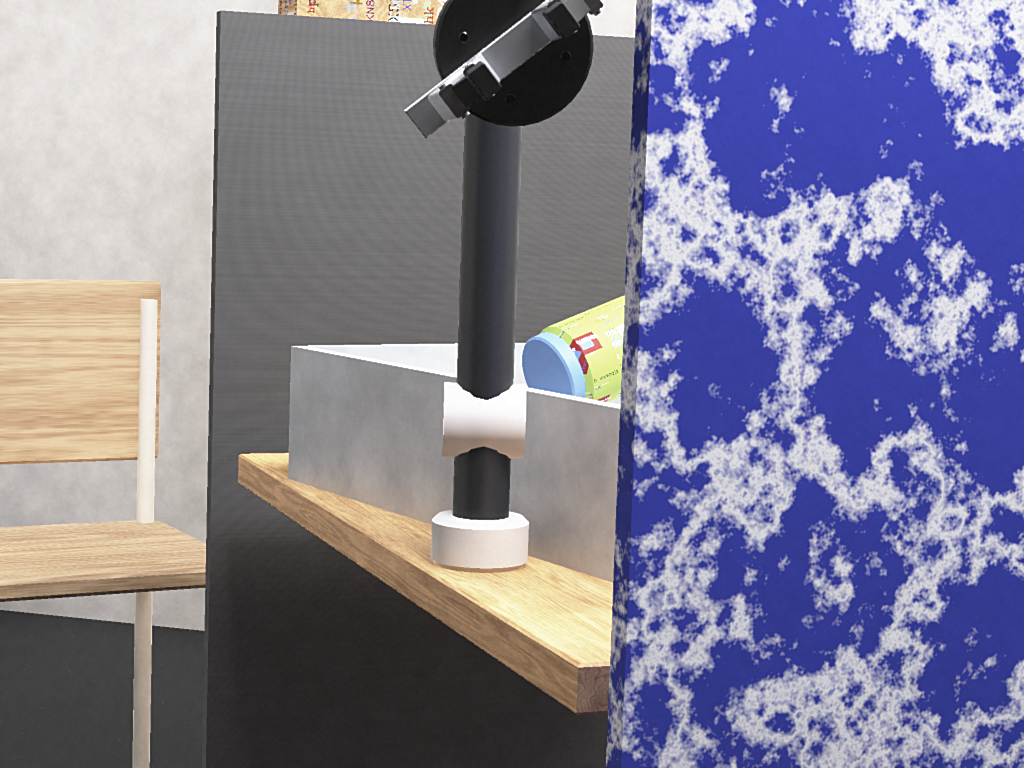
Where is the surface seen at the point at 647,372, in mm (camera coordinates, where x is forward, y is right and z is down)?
(1005, 69, -6)

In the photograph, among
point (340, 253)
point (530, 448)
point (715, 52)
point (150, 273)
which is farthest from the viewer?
point (150, 273)

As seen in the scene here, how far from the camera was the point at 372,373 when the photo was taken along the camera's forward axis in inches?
63.99

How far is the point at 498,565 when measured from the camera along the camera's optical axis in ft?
4.454

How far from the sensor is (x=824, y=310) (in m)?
1.037

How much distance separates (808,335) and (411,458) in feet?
1.949

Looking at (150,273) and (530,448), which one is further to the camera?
(150,273)

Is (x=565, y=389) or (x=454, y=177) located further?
(x=454, y=177)

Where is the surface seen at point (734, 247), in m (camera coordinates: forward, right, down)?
(1.015, 0.115, -0.071)

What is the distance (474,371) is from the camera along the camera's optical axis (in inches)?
53.46

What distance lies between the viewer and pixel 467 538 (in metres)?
1.354

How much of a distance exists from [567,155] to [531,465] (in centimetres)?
73.4

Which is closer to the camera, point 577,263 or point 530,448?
point 530,448

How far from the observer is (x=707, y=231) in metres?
1.008

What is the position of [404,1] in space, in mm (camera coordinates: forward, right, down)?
(2919, -160, -569)

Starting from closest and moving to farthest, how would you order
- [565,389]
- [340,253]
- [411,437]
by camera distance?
[411,437]
[565,389]
[340,253]

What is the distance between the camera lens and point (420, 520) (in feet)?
5.127

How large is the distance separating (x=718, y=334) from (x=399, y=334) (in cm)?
105.4

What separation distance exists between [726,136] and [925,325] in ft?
0.516

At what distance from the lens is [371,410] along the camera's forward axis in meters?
1.628

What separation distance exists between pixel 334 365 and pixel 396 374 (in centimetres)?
11.0

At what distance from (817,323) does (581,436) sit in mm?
357

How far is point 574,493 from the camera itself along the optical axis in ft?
4.518
